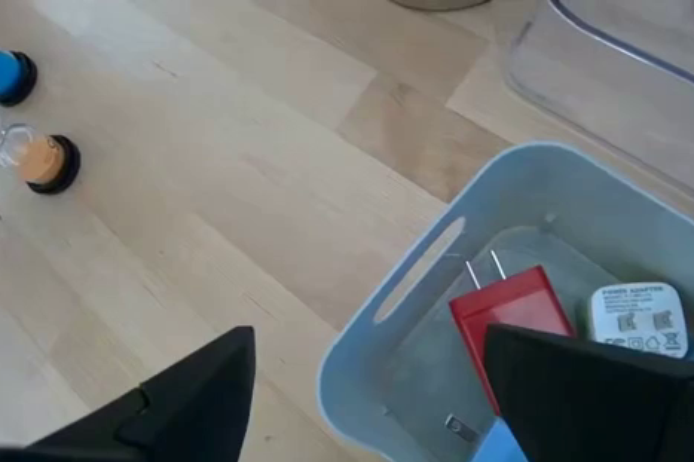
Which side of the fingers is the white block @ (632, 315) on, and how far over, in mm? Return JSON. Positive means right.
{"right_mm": 110}
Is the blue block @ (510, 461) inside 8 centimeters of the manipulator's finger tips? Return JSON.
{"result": false}
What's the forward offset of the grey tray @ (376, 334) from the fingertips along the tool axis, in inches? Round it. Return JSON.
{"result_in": 4}
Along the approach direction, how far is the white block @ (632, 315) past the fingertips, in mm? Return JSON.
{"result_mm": 77}
